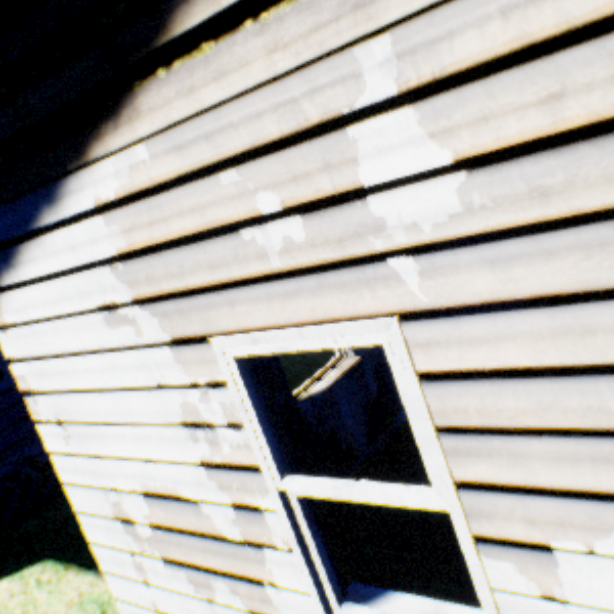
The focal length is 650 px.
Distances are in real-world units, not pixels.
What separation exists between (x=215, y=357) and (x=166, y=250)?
544mm

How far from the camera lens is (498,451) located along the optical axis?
235 cm

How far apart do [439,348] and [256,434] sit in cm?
116

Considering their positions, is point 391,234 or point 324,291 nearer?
point 391,234

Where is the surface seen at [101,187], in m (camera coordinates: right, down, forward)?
(-0.98, -0.58, 3.10)

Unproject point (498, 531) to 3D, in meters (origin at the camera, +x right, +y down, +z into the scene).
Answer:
(0.71, 0.82, 2.50)

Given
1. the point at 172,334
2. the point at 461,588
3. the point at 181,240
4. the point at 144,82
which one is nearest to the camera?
the point at 144,82

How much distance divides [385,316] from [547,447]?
0.70m

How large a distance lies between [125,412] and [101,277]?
0.84 meters

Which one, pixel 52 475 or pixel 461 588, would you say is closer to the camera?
pixel 461 588

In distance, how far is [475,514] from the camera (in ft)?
8.32

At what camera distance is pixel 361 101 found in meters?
2.09

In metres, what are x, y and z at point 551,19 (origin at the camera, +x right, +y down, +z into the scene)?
(0.65, -0.77, 1.66)

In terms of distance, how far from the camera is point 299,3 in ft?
6.81

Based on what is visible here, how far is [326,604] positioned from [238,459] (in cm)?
83

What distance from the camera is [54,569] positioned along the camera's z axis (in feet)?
24.9

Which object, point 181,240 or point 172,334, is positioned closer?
point 181,240

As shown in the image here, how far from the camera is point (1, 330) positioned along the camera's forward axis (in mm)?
4333

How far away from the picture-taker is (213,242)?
279cm

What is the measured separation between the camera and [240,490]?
341cm

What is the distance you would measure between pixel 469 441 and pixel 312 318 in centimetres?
75

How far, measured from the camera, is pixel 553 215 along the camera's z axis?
1879 mm

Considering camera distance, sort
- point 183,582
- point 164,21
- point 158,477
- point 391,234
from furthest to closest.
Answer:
point 183,582, point 158,477, point 164,21, point 391,234
